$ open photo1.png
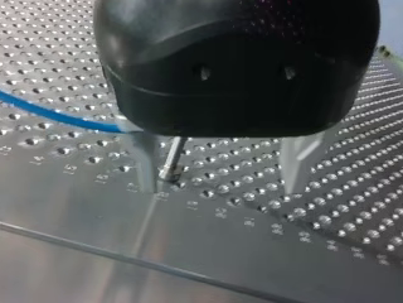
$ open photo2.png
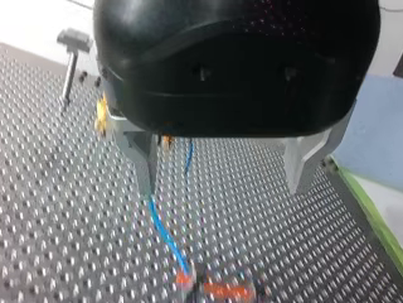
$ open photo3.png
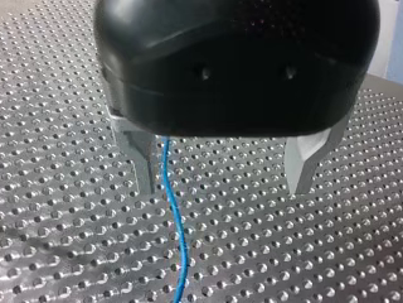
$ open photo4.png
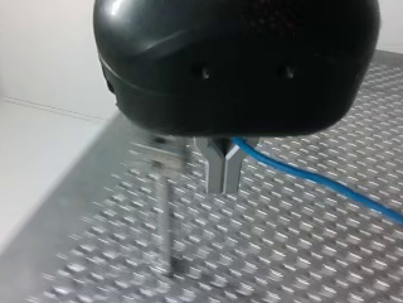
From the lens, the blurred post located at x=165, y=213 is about 26.3 centimeters away.
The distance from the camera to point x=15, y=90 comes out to 162.8 centimeters.
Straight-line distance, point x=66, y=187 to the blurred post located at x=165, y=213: 14.7 centimeters.
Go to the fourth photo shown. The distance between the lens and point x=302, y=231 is 34.0 centimeters.
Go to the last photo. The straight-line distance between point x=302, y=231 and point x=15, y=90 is 159.5 centimeters.
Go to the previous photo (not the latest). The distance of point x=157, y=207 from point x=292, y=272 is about 13.3 centimeters.
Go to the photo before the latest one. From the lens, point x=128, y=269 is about 30.2 centimeters away.
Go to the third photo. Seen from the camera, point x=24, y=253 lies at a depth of 29.2 centimeters.
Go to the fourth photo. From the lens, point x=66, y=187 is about 36.6 centimeters away.
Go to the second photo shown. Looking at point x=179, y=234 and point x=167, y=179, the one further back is point x=167, y=179.
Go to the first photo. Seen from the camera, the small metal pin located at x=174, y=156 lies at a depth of 25.4 centimeters.
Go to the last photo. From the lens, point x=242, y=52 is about 7.7 centimeters away.
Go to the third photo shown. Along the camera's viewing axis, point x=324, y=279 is 33.6 centimeters out.
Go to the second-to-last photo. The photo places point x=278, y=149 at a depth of 46.1 centimeters.
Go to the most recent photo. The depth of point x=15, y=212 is 122.4 centimeters.
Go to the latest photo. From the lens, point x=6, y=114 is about 160.3 centimeters away.
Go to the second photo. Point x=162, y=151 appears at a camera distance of 59.7 centimeters.
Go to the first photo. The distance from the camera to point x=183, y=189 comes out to 25.7 centimeters.
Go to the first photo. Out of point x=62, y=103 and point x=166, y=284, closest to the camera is point x=166, y=284.
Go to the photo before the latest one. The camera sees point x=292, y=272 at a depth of 33.4 centimeters.
